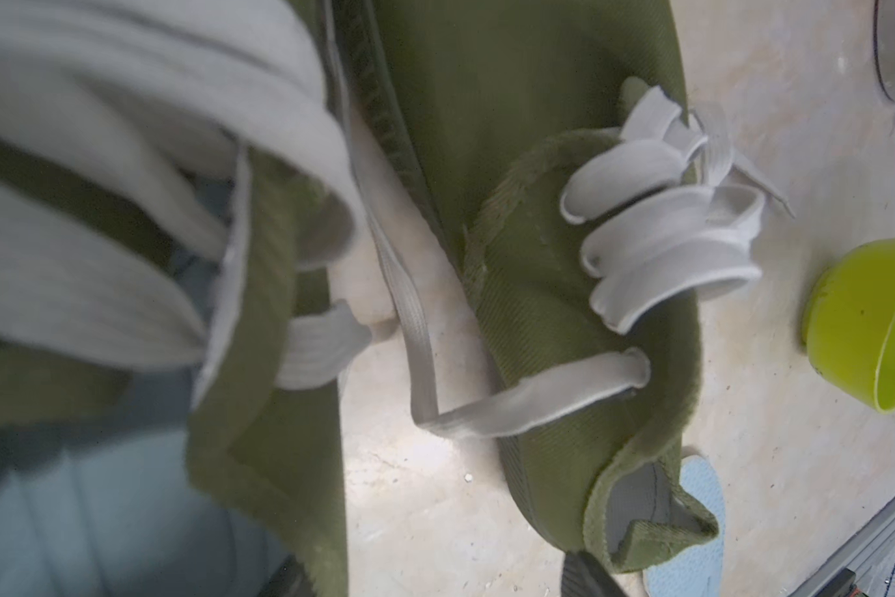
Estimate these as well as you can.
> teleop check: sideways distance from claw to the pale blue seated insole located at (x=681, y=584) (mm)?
Right by 184 mm
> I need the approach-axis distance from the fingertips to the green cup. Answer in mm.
170 mm
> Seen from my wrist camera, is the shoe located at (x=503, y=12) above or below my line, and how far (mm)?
Up by 101 mm
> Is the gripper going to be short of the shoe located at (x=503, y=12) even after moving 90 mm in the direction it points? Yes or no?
No
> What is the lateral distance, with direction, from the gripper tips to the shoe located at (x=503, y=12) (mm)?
Right by 18 mm
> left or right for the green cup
Right
